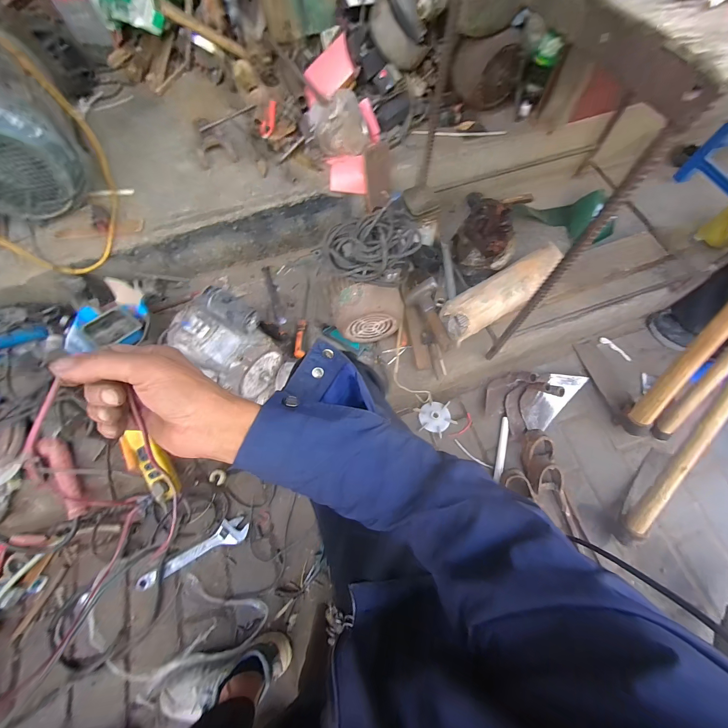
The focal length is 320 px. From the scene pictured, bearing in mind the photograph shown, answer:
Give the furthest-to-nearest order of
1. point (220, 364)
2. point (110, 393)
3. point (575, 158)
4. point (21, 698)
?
1. point (575, 158)
2. point (21, 698)
3. point (220, 364)
4. point (110, 393)

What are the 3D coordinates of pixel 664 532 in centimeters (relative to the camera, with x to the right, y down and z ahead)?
(82.7, 46.3, 87.8)

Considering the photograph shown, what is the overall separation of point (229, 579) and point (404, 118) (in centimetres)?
135.1

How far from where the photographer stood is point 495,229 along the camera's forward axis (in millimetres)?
832

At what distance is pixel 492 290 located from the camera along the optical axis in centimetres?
77.5

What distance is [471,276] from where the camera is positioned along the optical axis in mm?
903

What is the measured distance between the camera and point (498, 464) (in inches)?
35.90

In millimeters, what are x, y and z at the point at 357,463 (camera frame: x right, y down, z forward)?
(-6, 92, 296)

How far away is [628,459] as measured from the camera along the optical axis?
0.953m

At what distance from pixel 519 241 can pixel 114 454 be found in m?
1.276

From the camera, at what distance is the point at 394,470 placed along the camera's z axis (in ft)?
0.991

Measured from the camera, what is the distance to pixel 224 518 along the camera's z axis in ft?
2.913

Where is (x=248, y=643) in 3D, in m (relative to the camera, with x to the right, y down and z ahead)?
(-0.272, 0.660, 0.753)

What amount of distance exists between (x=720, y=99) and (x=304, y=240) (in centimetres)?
88.0

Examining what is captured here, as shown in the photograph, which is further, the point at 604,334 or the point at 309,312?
the point at 604,334

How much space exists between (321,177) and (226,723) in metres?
1.219

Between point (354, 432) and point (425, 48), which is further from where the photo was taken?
point (425, 48)

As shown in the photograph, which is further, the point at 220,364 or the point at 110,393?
the point at 220,364

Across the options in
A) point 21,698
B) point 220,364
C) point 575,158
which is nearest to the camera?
point 220,364

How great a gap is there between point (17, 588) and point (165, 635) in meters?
0.437

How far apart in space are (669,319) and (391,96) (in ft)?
3.698

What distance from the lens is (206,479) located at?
35.77 inches

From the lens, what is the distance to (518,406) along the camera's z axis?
38.55 inches
